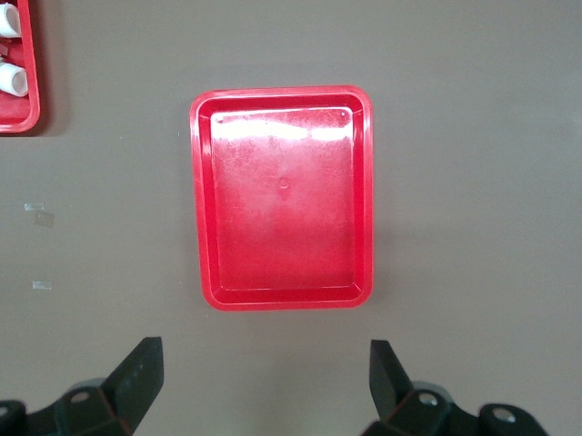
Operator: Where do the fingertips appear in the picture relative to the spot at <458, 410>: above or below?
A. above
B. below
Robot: A.
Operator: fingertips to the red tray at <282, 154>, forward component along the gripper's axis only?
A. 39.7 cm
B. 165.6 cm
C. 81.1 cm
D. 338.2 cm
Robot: A.
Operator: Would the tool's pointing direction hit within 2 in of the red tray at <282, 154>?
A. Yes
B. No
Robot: B.
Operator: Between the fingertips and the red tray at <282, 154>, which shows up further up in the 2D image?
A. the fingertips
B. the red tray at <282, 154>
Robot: B.
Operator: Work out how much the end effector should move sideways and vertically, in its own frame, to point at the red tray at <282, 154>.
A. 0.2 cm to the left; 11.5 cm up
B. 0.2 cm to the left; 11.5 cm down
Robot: A.
